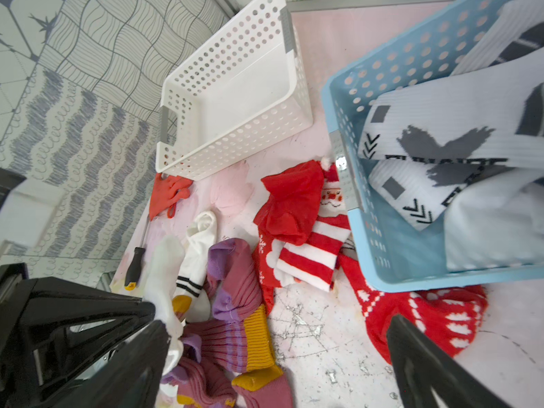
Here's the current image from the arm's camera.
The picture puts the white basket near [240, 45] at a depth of 42.5 centimetres.
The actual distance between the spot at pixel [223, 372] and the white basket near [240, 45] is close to 51.1 centimetres.
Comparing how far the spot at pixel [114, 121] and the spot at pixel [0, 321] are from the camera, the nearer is the spot at pixel [0, 321].
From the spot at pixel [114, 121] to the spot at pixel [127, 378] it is 57.3 centimetres.
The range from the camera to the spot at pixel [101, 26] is 43.6 centimetres.
